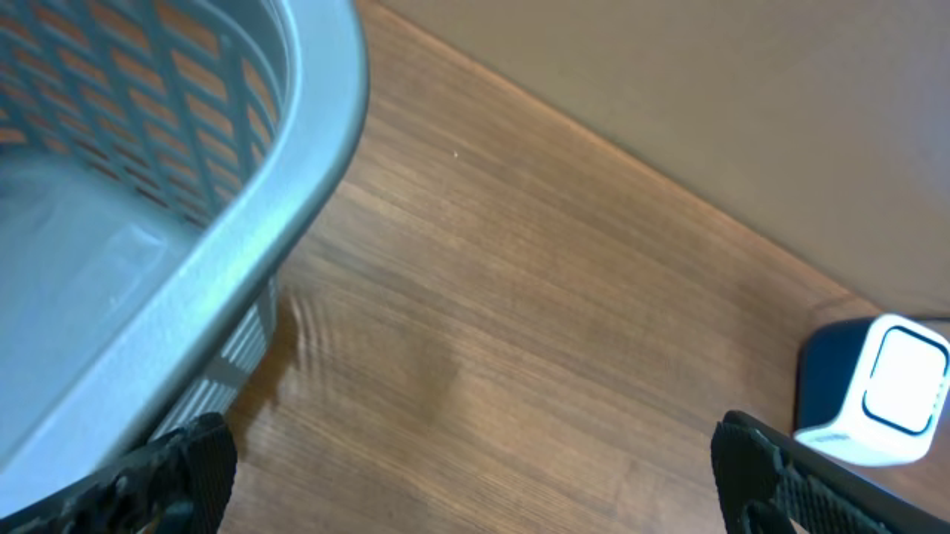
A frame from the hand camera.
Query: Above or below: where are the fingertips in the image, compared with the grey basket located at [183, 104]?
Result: In the image, the fingertips are below the grey basket located at [183, 104].
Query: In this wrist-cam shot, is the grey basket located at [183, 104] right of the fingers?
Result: Nope
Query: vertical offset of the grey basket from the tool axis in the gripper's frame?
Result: 44 millimetres up in the tool frame.
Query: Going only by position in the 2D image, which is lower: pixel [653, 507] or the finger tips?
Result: In the 2D image, pixel [653, 507] appears lower than the finger tips.
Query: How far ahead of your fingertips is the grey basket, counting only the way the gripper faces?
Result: 150 millimetres from the fingertips.
